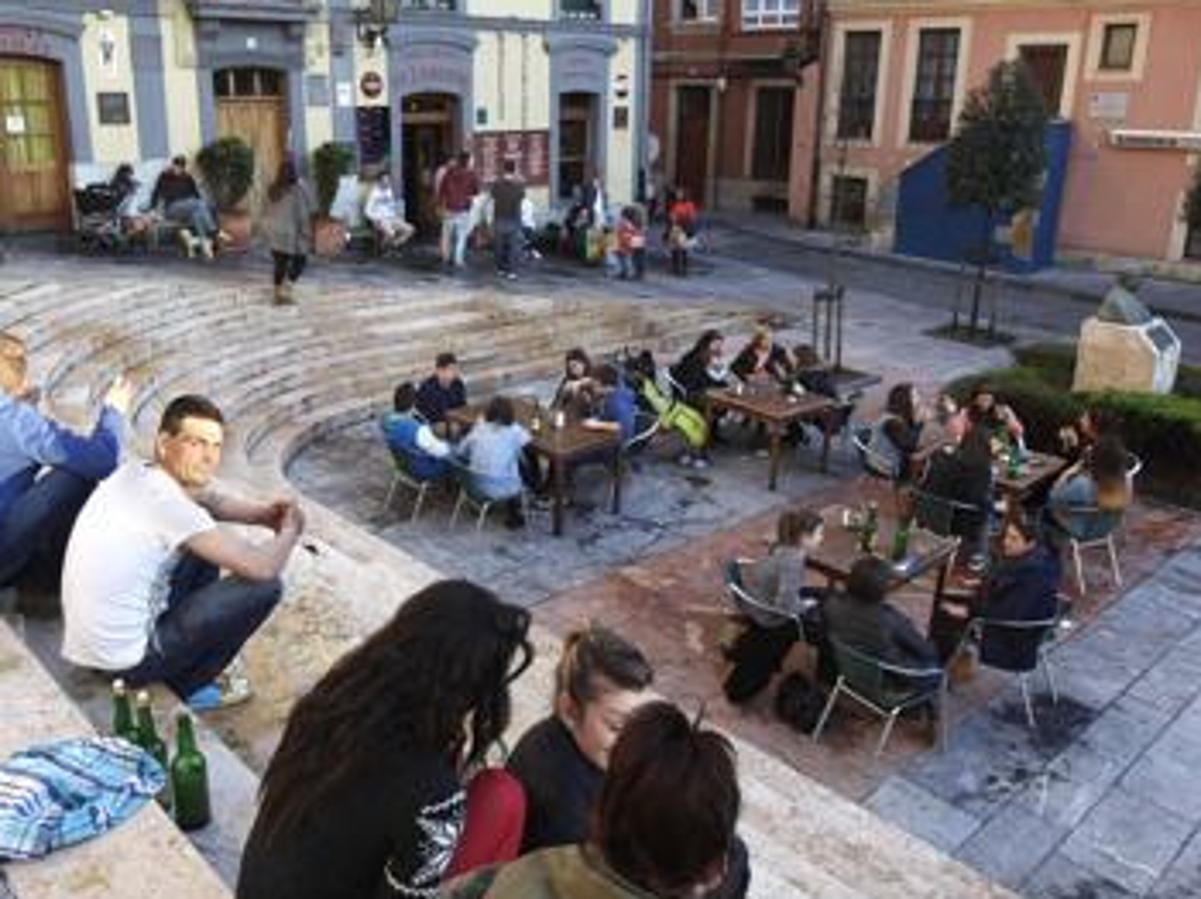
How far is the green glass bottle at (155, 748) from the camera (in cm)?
381.6
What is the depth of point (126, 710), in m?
3.883
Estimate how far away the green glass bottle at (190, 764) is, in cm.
363.1
